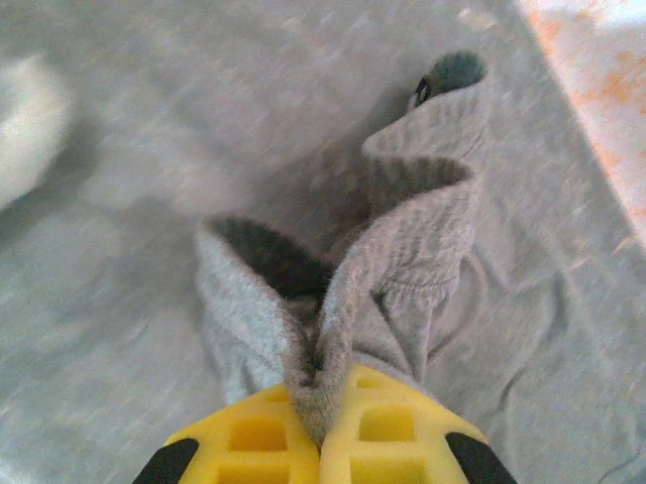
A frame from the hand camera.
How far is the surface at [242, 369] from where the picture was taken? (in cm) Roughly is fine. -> 23 cm
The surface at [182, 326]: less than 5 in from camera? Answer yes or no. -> No
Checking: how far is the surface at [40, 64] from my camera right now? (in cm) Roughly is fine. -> 20 cm
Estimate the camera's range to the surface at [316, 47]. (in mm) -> 256 mm
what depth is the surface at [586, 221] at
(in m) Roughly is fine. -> 0.37 m
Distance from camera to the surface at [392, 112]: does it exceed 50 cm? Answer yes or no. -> No
